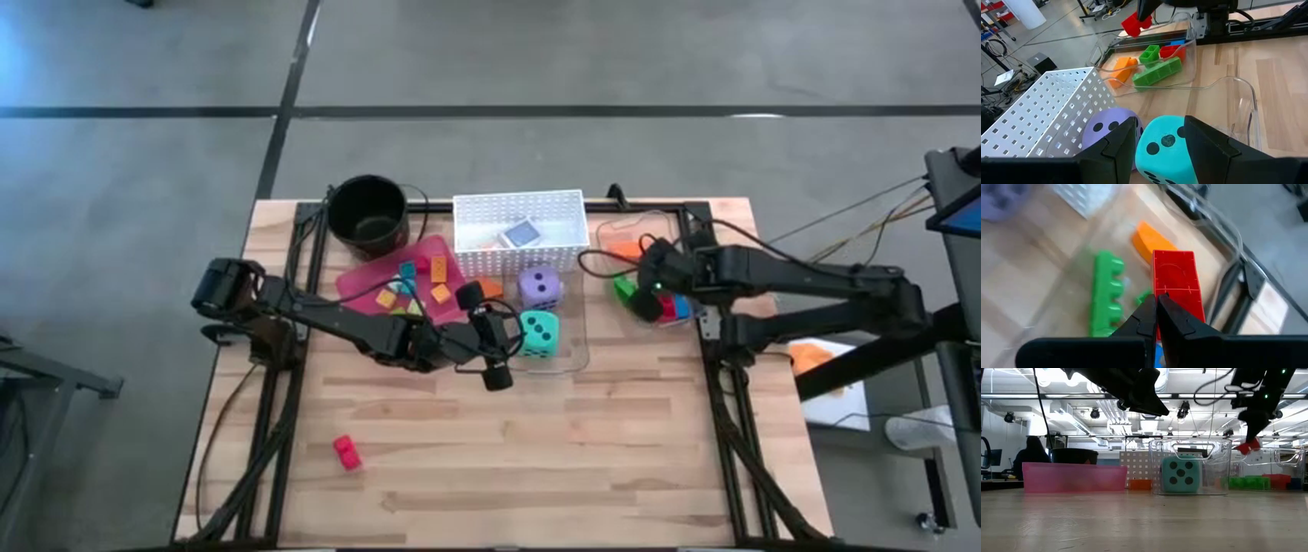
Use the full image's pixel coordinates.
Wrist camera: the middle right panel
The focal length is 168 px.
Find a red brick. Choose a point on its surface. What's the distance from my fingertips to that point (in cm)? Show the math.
Where the fingertips would meet: at (1160, 303), depth ≈ 10.9 cm
Red brick: at (1177, 288), depth ≈ 12.4 cm
Ahead = object depth - fingertip depth = 12.4 - 10.9 = 1.5 cm
Right of the fingertips ≈ 1.5 cm
Down from the fingertips ≈ -0.9 cm
Total distance = √(ahead² + right² + down²) = √(1.5² + 1.5² + (-0.9)²) = 2.3 cm
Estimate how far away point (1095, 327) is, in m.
0.203
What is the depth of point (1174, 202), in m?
0.330
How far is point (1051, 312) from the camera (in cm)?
22.0
